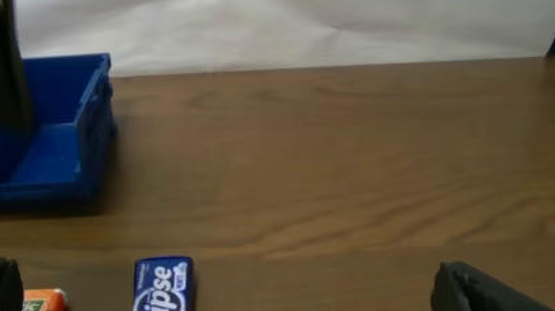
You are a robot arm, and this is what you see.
With 7 cm more along my pointing direction, would I still be short of the blue packet @ column 163, row 304? Answer in JSON.

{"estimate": true}

Where does the blue packet @ column 163, row 304 sit, left or right, with respect to the gripper? Answer in JSON.

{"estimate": "left"}

